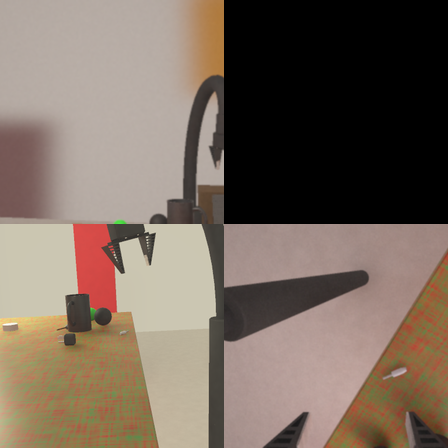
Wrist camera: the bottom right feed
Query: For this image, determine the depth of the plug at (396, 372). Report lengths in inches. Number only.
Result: 11.8
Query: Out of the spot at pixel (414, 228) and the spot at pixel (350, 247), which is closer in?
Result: spot at pixel (414, 228)
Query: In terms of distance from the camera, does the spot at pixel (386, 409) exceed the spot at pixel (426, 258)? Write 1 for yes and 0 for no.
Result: 0
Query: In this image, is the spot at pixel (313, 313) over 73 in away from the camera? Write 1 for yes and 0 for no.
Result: 0
